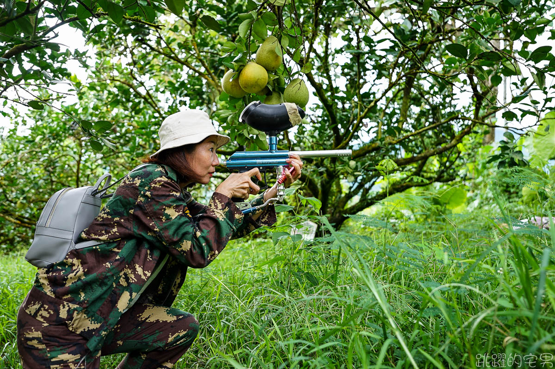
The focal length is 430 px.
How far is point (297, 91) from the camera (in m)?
1.911
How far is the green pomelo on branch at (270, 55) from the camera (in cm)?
179.1
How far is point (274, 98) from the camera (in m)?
1.941
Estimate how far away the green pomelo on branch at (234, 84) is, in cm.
192.8
